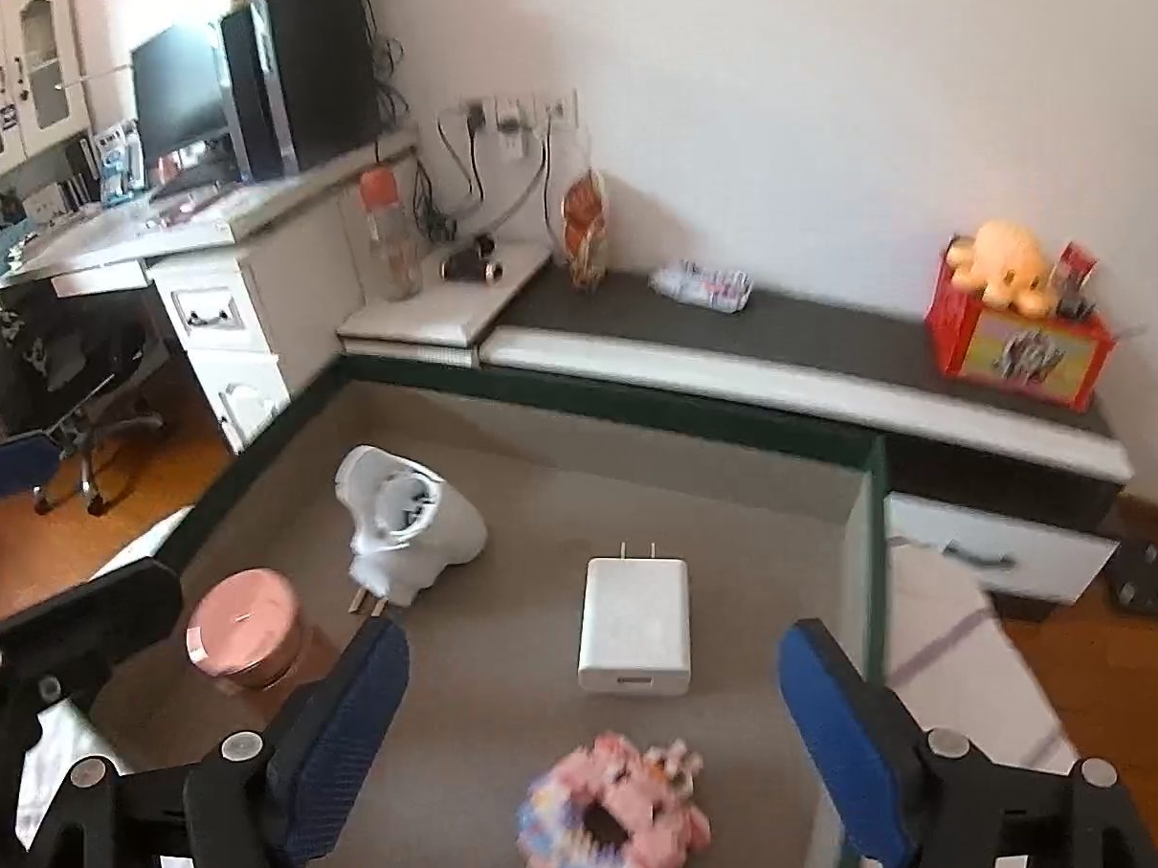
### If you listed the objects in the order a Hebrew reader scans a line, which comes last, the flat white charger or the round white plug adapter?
The round white plug adapter.

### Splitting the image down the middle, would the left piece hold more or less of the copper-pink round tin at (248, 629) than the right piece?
More.

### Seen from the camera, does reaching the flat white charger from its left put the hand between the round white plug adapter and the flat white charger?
Yes.

